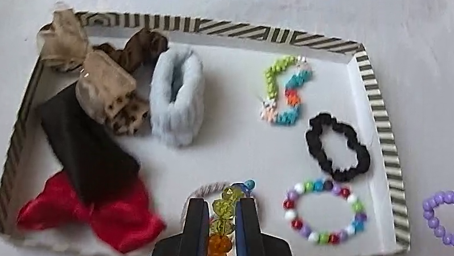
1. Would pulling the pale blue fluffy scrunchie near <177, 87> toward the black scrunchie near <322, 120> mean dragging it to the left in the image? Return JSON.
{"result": "no"}
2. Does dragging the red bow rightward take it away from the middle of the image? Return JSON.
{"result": "no"}
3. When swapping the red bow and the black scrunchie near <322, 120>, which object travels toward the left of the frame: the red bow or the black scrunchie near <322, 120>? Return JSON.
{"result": "the black scrunchie"}
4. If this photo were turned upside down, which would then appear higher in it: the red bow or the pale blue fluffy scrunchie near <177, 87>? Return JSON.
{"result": "the red bow"}
